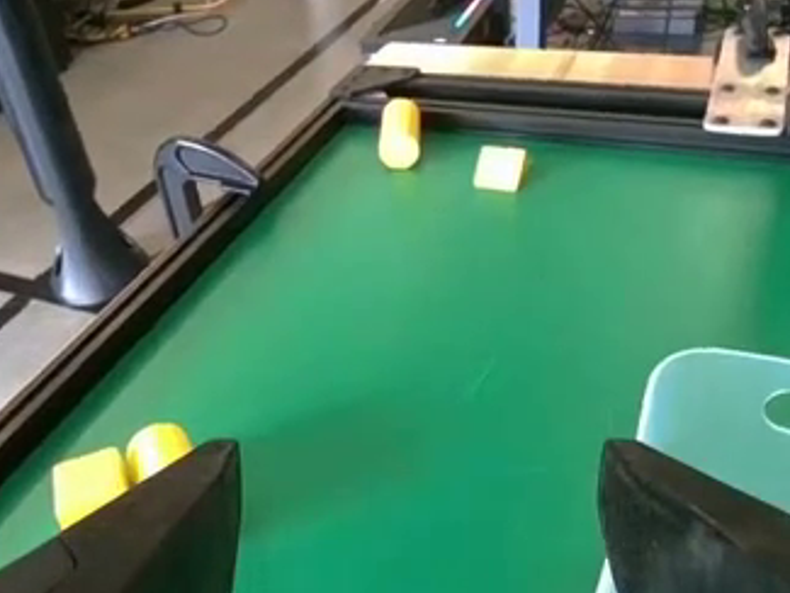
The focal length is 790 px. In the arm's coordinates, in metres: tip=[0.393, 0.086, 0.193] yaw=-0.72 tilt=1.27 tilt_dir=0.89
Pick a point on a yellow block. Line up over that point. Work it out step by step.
Yellow block: pixel (91, 479)
Where the gripper would land: below the image
Error right in the image ≈ -0.151 m
Error up in the image ≈ 0.162 m
Image right, in the arm's axes = (cos(yaw), sin(yaw)) = (cos(-0.72), sin(-0.72)) = (0.752, -0.659)
Image up, in the arm's axes = (-sin(yaw), cos(yaw)) = (0.659, 0.752)
Move = error right · image right + error up · image up = -0.151 · (0.752, -0.659) + 0.162 · (0.659, 0.752) = (-0.007, 0.221) m
New position = tip + move = (0.393, 0.086) + (-0.007, 0.221) = (0.386, 0.307) m
Distance to move = √((-0.007)² + 0.221²) = 0.221 m
Already lined up (within 0.02 m)? 0.221 ≥ 0.02, so no
